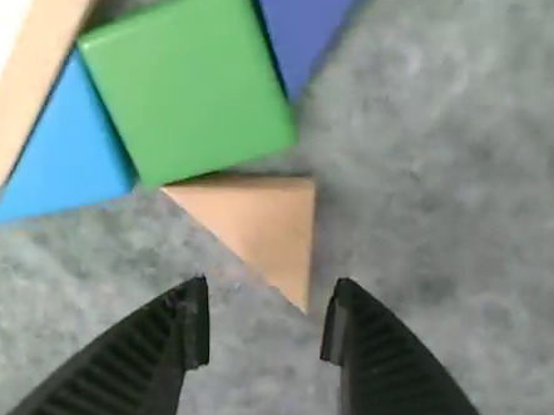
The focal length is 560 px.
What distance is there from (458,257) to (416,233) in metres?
0.012

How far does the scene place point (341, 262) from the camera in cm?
14.3

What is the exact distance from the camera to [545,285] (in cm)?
14.5

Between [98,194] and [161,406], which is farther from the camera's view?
[98,194]

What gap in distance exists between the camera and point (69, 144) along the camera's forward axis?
12.0 centimetres

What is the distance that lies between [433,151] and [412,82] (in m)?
0.017

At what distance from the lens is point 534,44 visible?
0.385ft

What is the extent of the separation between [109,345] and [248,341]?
2.33 inches

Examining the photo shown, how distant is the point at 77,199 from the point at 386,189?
2.81 inches

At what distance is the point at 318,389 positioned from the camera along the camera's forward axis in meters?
0.162

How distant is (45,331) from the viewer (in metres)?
0.154

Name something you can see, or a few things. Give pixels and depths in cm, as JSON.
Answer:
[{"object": "tan triangle", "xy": [266, 225], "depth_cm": 13.0}]

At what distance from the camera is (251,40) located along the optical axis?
109mm

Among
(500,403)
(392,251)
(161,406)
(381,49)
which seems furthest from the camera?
(500,403)

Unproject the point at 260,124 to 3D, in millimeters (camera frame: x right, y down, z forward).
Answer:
(-4, -17, 117)

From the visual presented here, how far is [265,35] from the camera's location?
0.114 meters

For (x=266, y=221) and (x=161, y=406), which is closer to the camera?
(x=161, y=406)

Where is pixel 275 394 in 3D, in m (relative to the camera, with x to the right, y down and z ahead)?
(-0.001, 0.054, 0.163)
